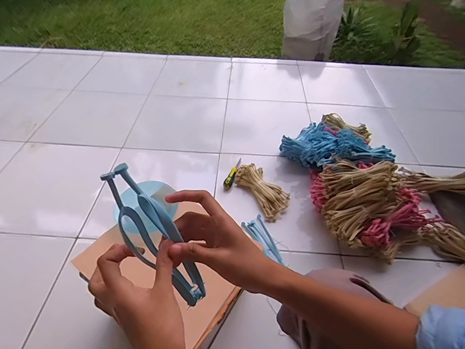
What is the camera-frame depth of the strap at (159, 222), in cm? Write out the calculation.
Edge pixels: (108, 172), (194, 306)
Physical size parallel to the image plane ≈ 17.0 cm
Size in the image = √((194 - 108)² + (306 - 172)²) = 159 px
Focal length ≈ 260 px
Depth = focal length × physical size / size in the image = 260 × 17.0 / 159 = 27.8 cm
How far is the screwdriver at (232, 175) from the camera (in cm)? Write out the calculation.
Edge pixels: (240, 157), (225, 190)
Physical size parallel to the image plane ≈ 13.3 cm
Size in the image = √((240 - 225)² + (190 - 157)²) = 36 px
Depth = focal length × physical size / size in the image = 260 × 13.3 / 36 = 96.1 cm
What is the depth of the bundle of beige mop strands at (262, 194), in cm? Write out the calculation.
Edge pixels: (238, 169), (283, 211)
Physical size parallel to the image plane ≈ 21.7 cm
Size in the image = √((283 - 238)² + (211 - 169)²) = 62 px
Depth = focal length × physical size / size in the image = 260 × 21.7 / 62 = 91.0 cm
